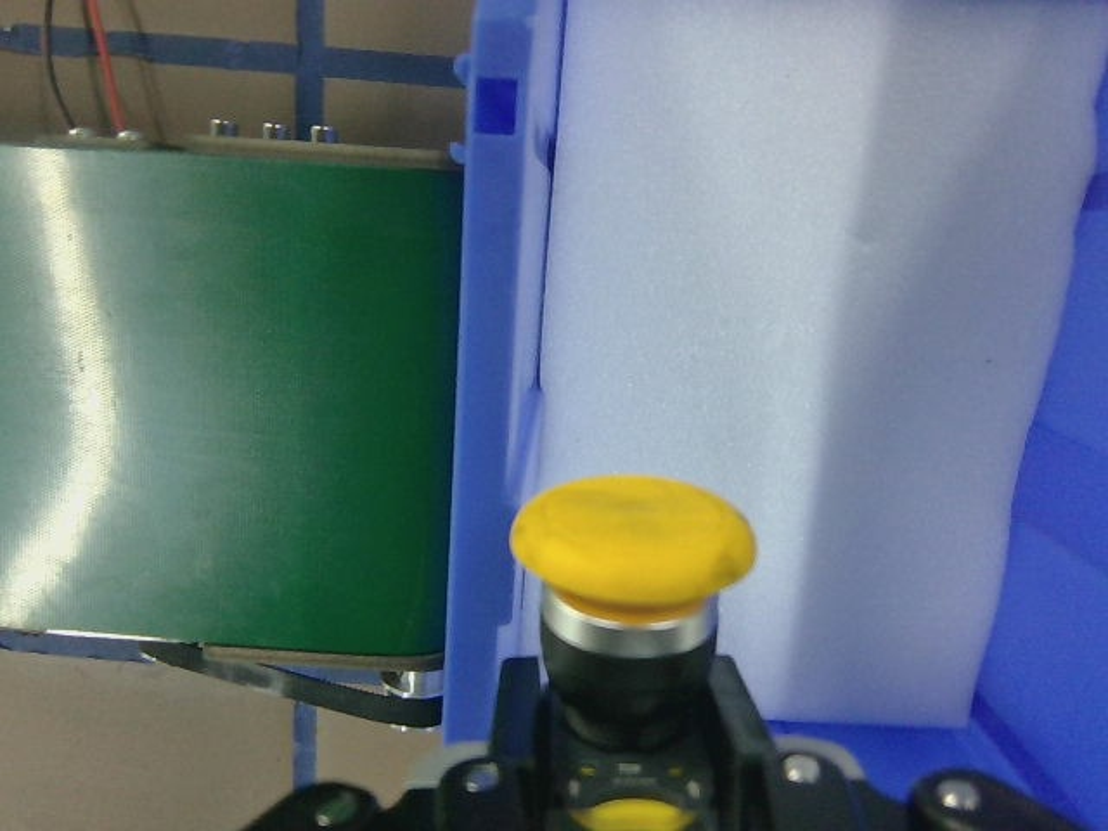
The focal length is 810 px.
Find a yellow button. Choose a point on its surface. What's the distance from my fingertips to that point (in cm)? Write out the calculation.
Where the fingertips would meet: pixel (616, 705), depth ≈ 16.0 cm
Yellow button: pixel (629, 546), depth ≈ 13.3 cm
Ahead = object depth - fingertip depth = 13.3 - 16.0 = -2.7 cm
Right of the fingertips ≈ 0.0 cm
Down from the fingertips ≈ -3.6 cm
Distance = √(ahead² + right² + down²) = √((-2.7)² + 0.0² + (-3.6)²) = 4.5 cm
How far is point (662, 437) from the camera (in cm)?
28.4
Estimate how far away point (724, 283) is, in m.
0.271
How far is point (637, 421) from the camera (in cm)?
28.3
